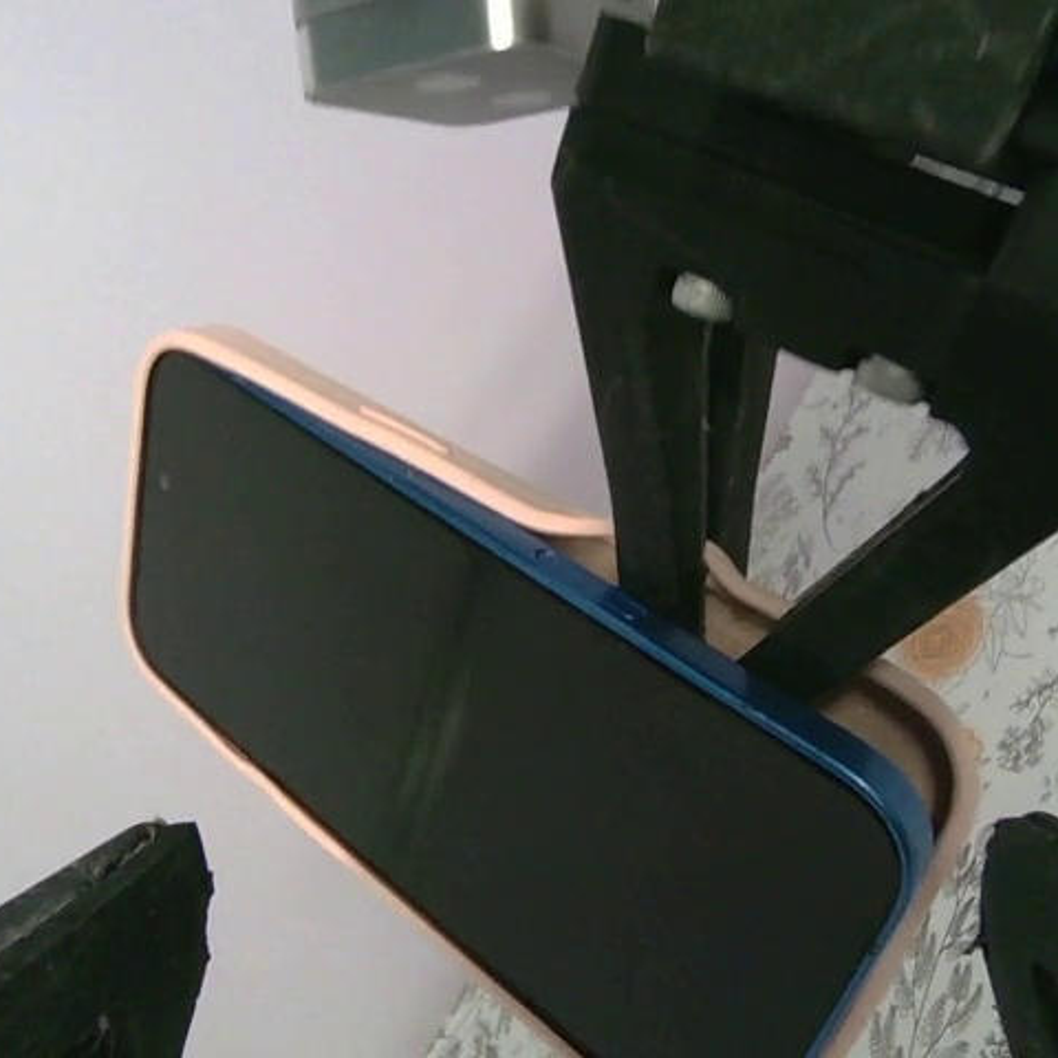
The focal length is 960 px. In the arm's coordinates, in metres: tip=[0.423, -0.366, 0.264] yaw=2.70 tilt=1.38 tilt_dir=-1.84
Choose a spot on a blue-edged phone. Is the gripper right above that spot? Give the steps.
Blue-edged phone: pixel (649, 838)
Going straight down, the gripper lands at: (824, 1000)
Gap right in the picture ≈ -0.012 m
Gap up in the picture ≈ 0.019 m
Picture right, in the arm's axes = (cos(yaw), sin(yaw)) = (cos(2.70), sin(2.70)) = (-0.904, 0.427)
Picture up, in the arm's axes = (-sin(yaw), cos(yaw)) = (-0.427, -0.904)
Move = gap right × picture right + gap up × picture up = -0.012 × (-0.904, 0.427) + 0.019 × (-0.427, -0.904) = (0.003, -0.022) m
New position = tip + move = (0.423, -0.366) + (0.003, -0.022) = (0.426, -0.388) m
Distance to move = √(0.003² + (-0.022)²) = 0.022 m
Lined up (within 0.02 m)? 0.022 ≥ 0.02, so no
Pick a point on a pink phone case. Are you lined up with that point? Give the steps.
Pink phone case: pixel (889, 706)
Going straight down, the gripper lands at: (824, 1000)
Gap right in the picture ≈ 0.023 m
Gap up in the picture ≈ 0.024 m
Picture right, in the arm's axes = (cos(yaw), sin(yaw)) = (cos(2.70), sin(2.70)) = (-0.904, 0.427)
Picture up, in the arm's axes = (-sin(yaw), cos(yaw)) = (-0.427, -0.904)
Move = gap right × picture right + gap up × picture up = 0.023 × (-0.904, 0.427) + 0.024 × (-0.427, -0.904) = (-0.031, -0.012) m
New position = tip + move = (0.423, -0.366) + (-0.031, -0.012) = (0.392, -0.378) m
Distance to move = √((-0.031)² + (-0.012)²) = 0.033 m
Lined up (within 0.02 m)? 0.033 ≥ 0.02, so no
